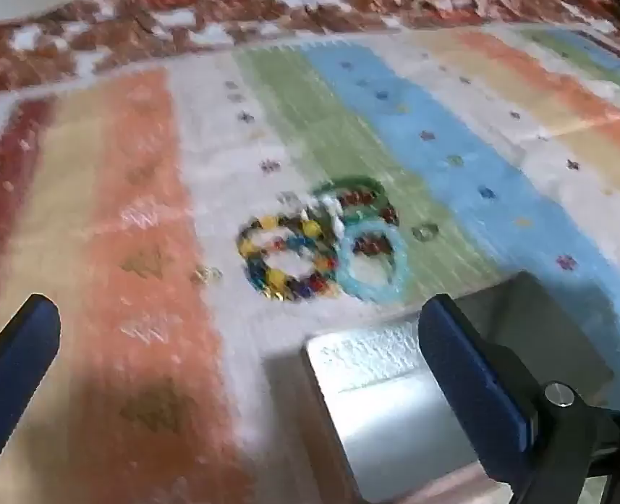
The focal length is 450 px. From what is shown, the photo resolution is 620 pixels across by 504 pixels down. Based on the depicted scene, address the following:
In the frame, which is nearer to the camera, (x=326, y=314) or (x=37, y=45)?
(x=326, y=314)

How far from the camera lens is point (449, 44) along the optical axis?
2.414ft

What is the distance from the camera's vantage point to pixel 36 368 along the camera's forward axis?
0.09 metres

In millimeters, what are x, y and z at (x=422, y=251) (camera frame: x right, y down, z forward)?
(93, 2, 360)

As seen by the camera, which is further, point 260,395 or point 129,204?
point 129,204

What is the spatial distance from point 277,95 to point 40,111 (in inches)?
14.38

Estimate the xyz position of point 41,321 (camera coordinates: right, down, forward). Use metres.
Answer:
(-0.063, 0.019, 0.092)

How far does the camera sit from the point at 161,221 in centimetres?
38.3

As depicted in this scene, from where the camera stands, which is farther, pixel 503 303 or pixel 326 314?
pixel 326 314

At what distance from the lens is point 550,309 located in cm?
22.6

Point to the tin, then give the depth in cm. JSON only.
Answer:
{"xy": [376, 351], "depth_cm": 23.8}

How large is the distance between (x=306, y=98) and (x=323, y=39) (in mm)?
256

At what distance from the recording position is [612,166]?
44.5cm

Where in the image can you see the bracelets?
(304, 250)

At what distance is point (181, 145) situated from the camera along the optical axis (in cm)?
47.8

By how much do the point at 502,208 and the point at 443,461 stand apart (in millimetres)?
254

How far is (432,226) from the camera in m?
0.38

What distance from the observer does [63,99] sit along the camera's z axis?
58.8cm

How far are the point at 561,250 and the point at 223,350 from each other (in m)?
0.29
